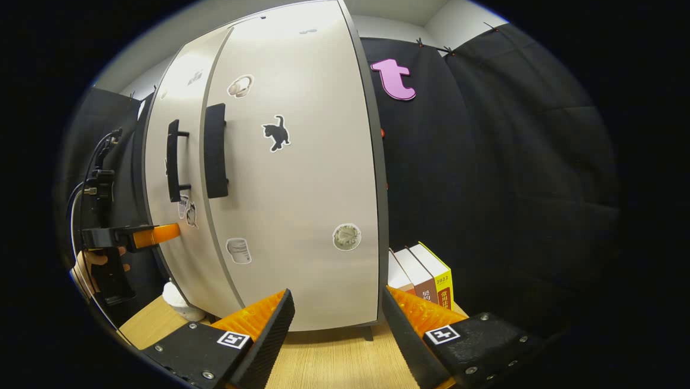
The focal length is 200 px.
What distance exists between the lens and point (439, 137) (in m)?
0.730

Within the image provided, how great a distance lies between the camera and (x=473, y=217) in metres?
0.740

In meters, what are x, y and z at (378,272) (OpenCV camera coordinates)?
(0.064, 0.161, 0.318)

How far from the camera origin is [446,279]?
1.093 ft

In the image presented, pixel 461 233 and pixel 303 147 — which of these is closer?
pixel 303 147

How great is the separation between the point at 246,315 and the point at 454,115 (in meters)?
0.995

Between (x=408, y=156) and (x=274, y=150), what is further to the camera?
(x=408, y=156)

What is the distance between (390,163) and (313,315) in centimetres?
66.9

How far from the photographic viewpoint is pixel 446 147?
731 mm

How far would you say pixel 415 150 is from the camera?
2.450 ft

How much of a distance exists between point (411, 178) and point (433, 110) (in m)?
0.382

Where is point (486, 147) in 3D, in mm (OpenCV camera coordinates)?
(686, -264, 706)

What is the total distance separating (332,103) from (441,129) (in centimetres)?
67.2

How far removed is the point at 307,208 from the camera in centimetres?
27.6

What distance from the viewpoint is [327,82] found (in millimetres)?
251

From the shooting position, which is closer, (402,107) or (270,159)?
(270,159)

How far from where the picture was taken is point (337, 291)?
0.311 metres
